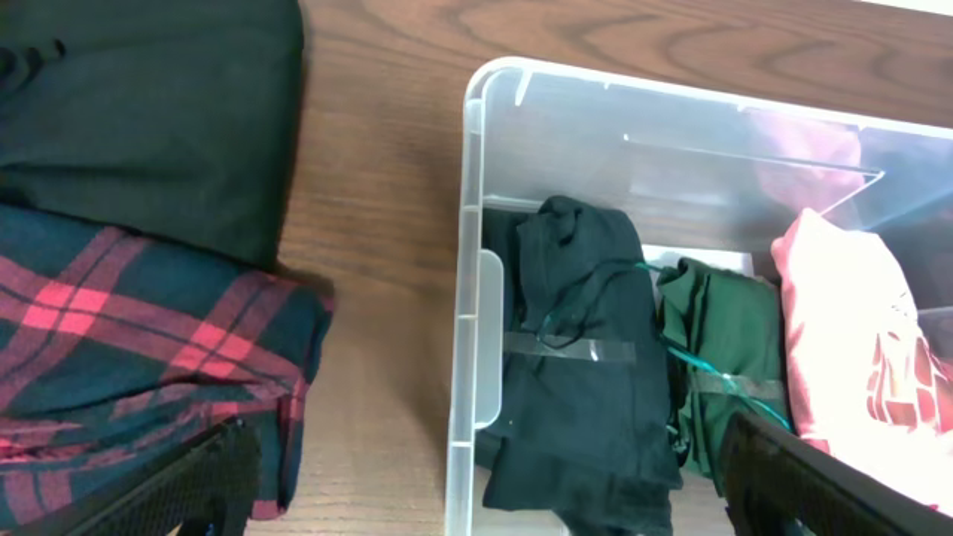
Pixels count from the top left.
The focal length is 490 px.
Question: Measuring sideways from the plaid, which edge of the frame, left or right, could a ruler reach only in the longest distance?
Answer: Right

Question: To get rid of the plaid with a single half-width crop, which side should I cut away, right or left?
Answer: Left

